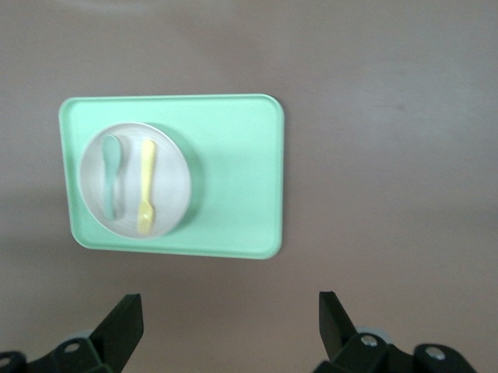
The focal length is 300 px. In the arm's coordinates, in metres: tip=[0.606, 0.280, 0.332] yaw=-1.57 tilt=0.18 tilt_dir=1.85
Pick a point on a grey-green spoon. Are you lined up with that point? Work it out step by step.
Grey-green spoon: at (111, 145)
Going straight down, the gripper lands at: (276, 191)
Error right in the picture ≈ -0.271 m
Error up in the picture ≈ 0.077 m
Picture right, in the arm's axes = (cos(yaw), sin(yaw)) = (cos(-1.57), sin(-1.57)) = (0.001, -1.000)
Picture up, in the arm's axes = (-sin(yaw), cos(yaw)) = (1.000, 0.001)
Move = error right × picture right + error up × picture up = -0.271 × (0.001, -1.000) + 0.077 × (1.000, 0.001) = (0.077, 0.271) m
Target = tip + move = (0.606, 0.280) + (0.077, 0.271) = (0.683, 0.551) m
Distance to move = √(0.077² + 0.271²) = 0.282 m
Lined up (within 0.02 m)? 0.282 ≥ 0.02, so no
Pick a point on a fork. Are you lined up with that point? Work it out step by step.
Fork: at (145, 210)
Going straight down, the gripper lands at: (276, 191)
Error right in the picture ≈ -0.221 m
Error up in the picture ≈ -0.033 m
Picture right, in the arm's axes = (cos(yaw), sin(yaw)) = (cos(-1.57), sin(-1.57)) = (0.001, -1.000)
Picture up, in the arm's axes = (-sin(yaw), cos(yaw)) = (1.000, 0.001)
Move = error right × picture right + error up × picture up = -0.221 × (0.001, -1.000) + (-0.033) × (1.000, 0.001) = (-0.033, 0.221) m
Target = tip + move = (0.606, 0.280) + (-0.033, 0.221) = (0.573, 0.501) m
Distance to move = √((-0.033)² + 0.221²) = 0.223 m
Lined up (within 0.02 m)? 0.223 ≥ 0.02, so no
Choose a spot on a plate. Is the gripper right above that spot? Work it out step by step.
Plate: at (172, 186)
Going straight down, the gripper lands at: (276, 191)
Error right in the picture ≈ -0.175 m
Error up in the picture ≈ 0.008 m
Picture right, in the arm's axes = (cos(yaw), sin(yaw)) = (cos(-1.57), sin(-1.57)) = (0.001, -1.000)
Picture up, in the arm's axes = (-sin(yaw), cos(yaw)) = (1.000, 0.001)
Move = error right × picture right + error up × picture up = -0.175 × (0.001, -1.000) + 0.008 × (1.000, 0.001) = (0.008, 0.175) m
Target = tip + move = (0.606, 0.280) + (0.008, 0.175) = (0.614, 0.455) m
Distance to move = √(0.008² + 0.175²) = 0.175 m
Lined up (within 0.02 m)? 0.175 ≥ 0.02, so no
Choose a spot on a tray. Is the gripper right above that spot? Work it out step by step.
Tray: at (229, 135)
Going straight down, the gripper lands at: (276, 191)
Error right in the picture ≈ -0.076 m
Error up in the picture ≈ 0.090 m
Picture right, in the arm's axes = (cos(yaw), sin(yaw)) = (cos(-1.57), sin(-1.57)) = (0.001, -1.000)
Picture up, in the arm's axes = (-sin(yaw), cos(yaw)) = (1.000, 0.001)
Move = error right × picture right + error up × picture up = -0.076 × (0.001, -1.000) + 0.090 × (1.000, 0.001) = (0.090, 0.076) m
Target = tip + move = (0.606, 0.280) + (0.090, 0.076) = (0.696, 0.356) m
Distance to move = √(0.090² + 0.076²) = 0.118 m
Lined up (within 0.02 m)? 0.118 ≥ 0.02, so no
